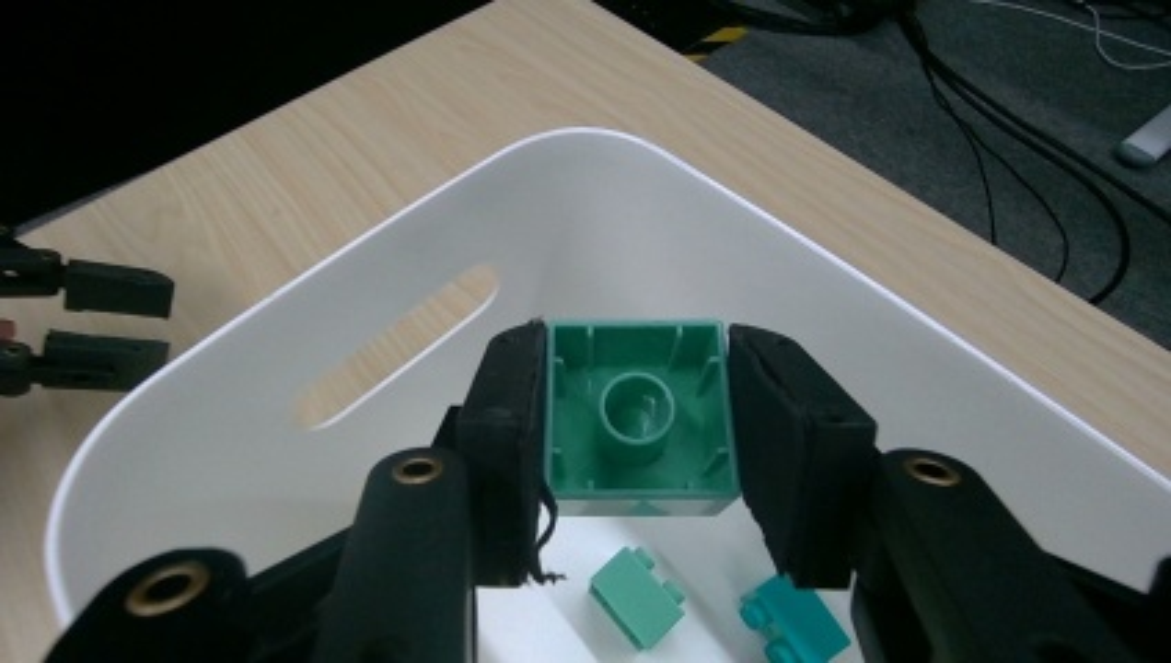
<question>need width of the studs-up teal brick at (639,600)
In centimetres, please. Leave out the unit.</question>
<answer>2.1</answer>
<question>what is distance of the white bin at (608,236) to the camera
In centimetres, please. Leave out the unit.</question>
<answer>21.7</answer>
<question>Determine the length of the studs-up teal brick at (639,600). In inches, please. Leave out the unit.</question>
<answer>1.2</answer>
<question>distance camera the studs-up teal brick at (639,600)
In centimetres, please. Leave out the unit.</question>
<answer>21.8</answer>
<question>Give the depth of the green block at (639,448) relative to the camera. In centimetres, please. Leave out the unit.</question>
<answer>9.5</answer>
